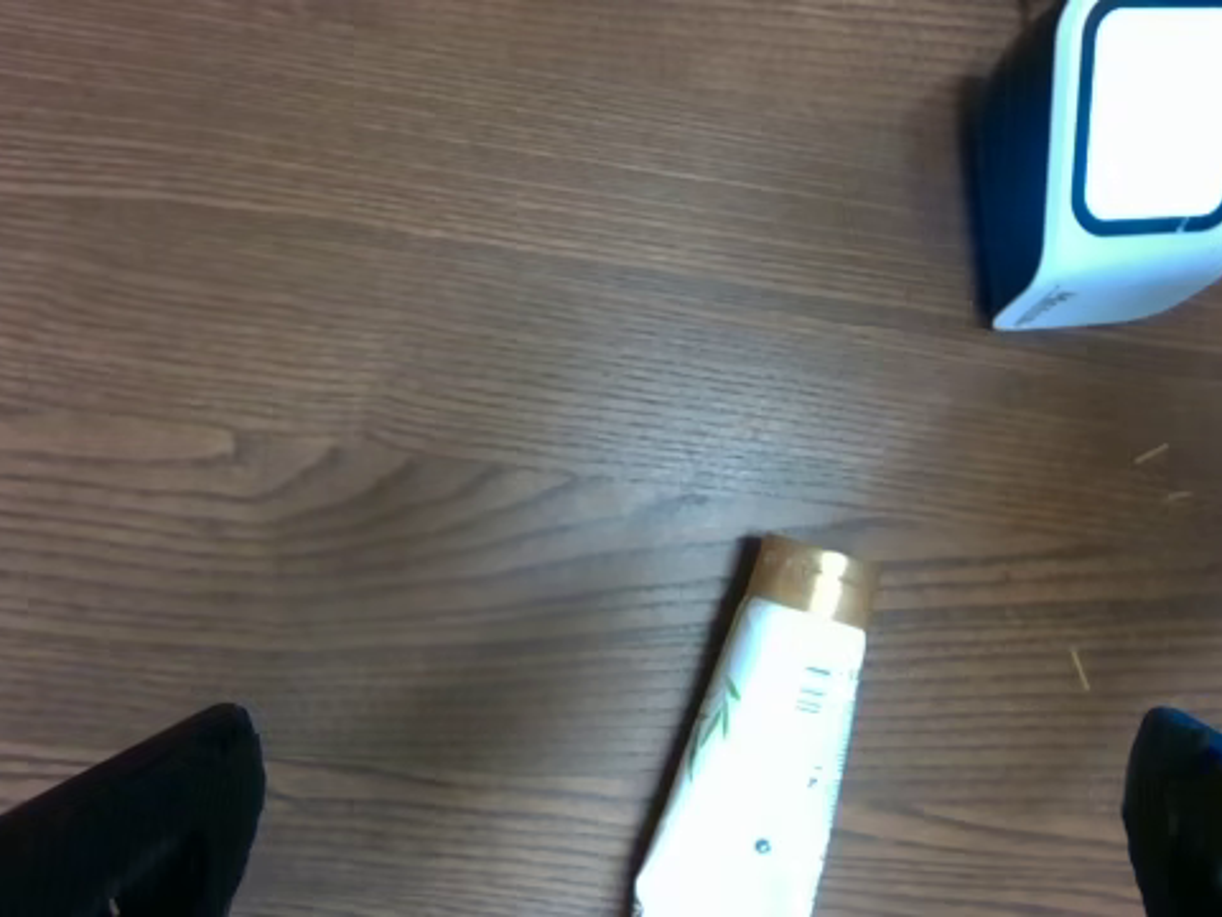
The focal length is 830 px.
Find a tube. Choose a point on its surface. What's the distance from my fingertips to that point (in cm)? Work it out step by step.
Where the fingertips would meet: pixel (676, 754), depth ≈ 9.5 cm
Tube: pixel (744, 829), depth ≈ 30.0 cm
Ahead = object depth - fingertip depth = 30.0 - 9.5 = 20.5 cm
Right of the fingertips ≈ 2.3 cm
Down from the fingertips ≈ 10.0 cm
Total distance = √(ahead² + right² + down²) = √(20.5² + 2.3² + 10.0²) = 22.9 cm
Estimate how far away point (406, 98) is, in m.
0.343
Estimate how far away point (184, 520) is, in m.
0.316
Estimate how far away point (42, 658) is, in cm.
30.4
